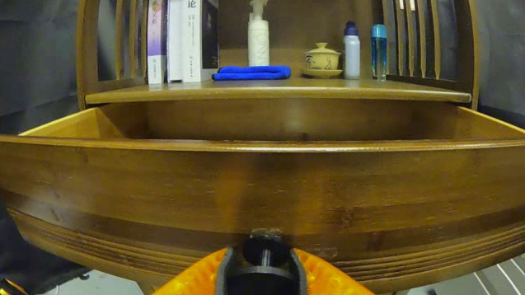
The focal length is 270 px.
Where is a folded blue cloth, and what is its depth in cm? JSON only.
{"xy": [250, 73], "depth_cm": 49.3}
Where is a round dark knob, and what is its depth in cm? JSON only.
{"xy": [263, 277], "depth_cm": 11.1}
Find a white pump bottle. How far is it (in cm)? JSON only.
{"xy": [259, 34], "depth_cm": 51.3}
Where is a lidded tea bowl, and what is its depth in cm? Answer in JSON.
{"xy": [322, 59], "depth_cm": 51.2}
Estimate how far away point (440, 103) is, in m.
0.329
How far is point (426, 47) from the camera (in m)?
0.396
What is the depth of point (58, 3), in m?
0.677
